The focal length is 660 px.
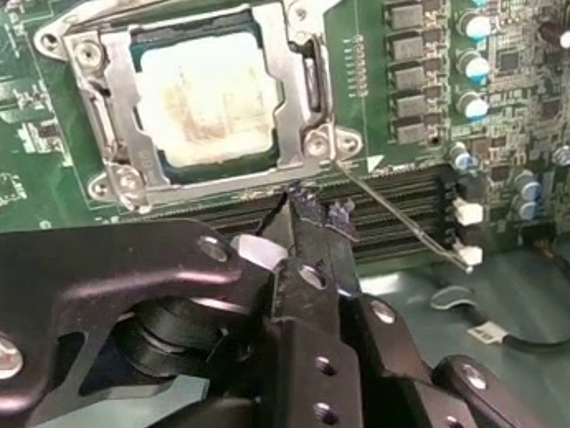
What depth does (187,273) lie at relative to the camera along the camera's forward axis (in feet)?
0.33

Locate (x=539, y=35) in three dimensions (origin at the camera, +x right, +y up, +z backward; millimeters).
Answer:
(87, 61, -233)

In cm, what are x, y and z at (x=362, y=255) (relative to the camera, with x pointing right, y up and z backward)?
(3.2, -1.7, -27.1)

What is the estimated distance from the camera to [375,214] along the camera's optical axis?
0.26m

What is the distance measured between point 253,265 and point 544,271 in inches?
7.13

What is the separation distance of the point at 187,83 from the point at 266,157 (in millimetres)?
40

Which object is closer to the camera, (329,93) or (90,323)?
(90,323)

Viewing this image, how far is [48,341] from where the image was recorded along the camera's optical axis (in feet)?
0.24

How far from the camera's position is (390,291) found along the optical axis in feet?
0.91

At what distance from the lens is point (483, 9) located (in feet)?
0.74

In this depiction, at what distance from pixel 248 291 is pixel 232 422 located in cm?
3.6

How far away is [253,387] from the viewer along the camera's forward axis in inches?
3.65

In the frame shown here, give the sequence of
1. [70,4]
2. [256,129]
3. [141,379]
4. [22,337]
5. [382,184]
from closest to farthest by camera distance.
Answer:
[22,337] → [141,379] → [70,4] → [256,129] → [382,184]

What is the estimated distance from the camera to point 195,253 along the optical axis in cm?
10.7

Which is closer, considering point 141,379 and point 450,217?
point 141,379

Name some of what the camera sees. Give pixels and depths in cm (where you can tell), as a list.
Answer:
- thin wire locking lever [403,220]
- silvery cpu cover [118,91]: 22.0 cm

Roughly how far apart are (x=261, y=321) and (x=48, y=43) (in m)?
0.15

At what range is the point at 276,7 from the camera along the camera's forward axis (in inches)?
8.32
